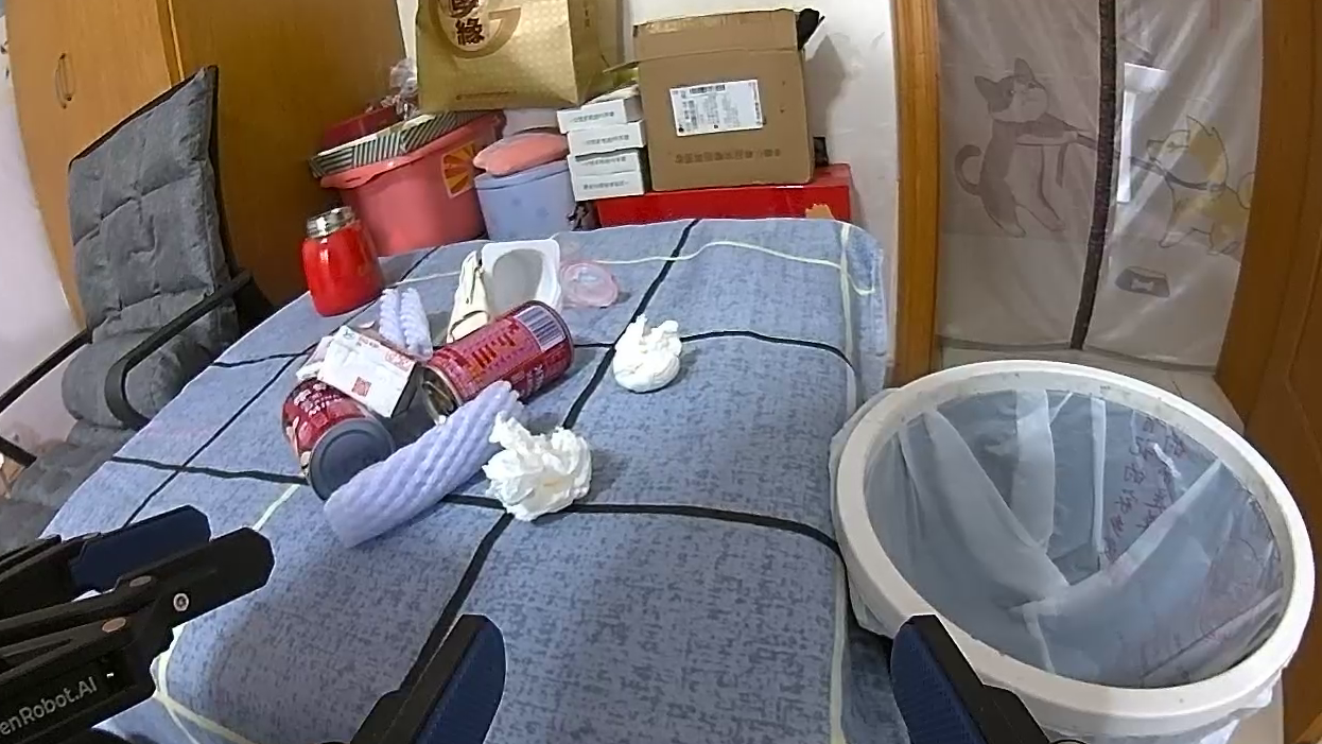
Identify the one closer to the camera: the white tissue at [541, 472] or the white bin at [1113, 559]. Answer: white tissue
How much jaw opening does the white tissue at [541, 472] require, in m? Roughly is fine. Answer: 0.05
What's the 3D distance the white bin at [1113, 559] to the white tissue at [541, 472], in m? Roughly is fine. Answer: 0.36
